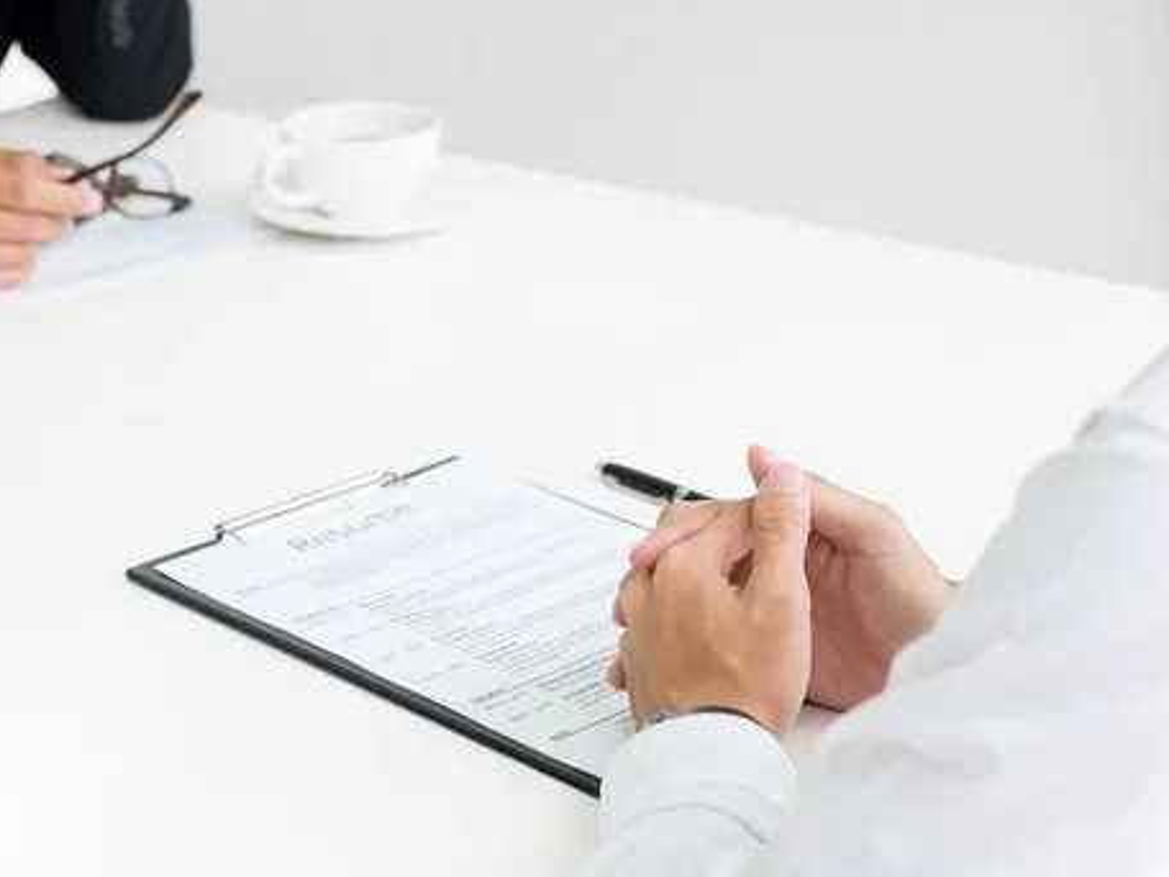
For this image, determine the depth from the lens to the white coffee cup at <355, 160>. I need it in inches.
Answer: 74.2 inches
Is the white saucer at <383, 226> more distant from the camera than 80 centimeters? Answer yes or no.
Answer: yes
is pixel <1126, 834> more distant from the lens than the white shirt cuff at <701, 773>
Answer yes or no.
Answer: no
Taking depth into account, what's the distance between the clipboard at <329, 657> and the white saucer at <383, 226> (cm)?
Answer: 58.3 centimeters
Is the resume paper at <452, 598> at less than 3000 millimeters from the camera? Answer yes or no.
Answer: yes
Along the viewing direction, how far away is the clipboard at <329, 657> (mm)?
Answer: 1359 millimeters
